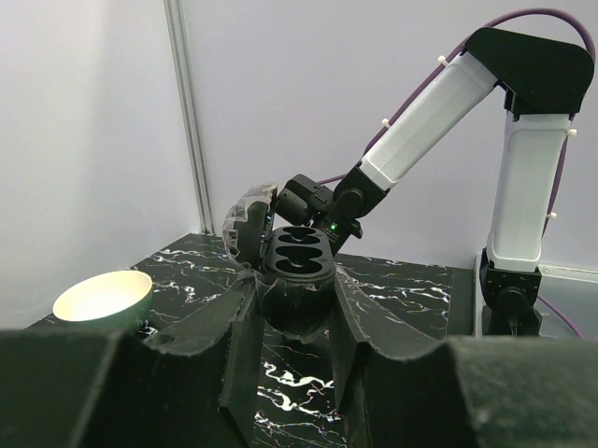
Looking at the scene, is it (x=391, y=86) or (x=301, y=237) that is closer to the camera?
(x=301, y=237)

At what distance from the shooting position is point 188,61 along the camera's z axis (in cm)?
91.7

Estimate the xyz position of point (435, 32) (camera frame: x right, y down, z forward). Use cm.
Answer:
(25.8, -37.2, 68.6)

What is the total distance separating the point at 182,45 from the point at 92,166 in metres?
0.38

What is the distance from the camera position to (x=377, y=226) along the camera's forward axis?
0.88 m

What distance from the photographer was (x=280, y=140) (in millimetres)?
900

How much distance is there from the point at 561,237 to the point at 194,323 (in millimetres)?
857

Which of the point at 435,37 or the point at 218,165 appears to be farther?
the point at 218,165

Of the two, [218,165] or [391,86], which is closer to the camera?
[391,86]

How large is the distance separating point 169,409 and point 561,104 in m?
0.46

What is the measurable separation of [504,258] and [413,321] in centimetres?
20.7

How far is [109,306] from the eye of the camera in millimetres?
647

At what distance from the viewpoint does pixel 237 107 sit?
0.91m

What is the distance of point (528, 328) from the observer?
1.532 ft

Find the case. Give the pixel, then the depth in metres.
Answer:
(297, 266), 0.125 metres

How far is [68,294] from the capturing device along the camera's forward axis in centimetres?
62.0

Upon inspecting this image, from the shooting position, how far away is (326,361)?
0.312 feet

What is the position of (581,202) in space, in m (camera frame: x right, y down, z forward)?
(0.547, -0.049, 0.700)
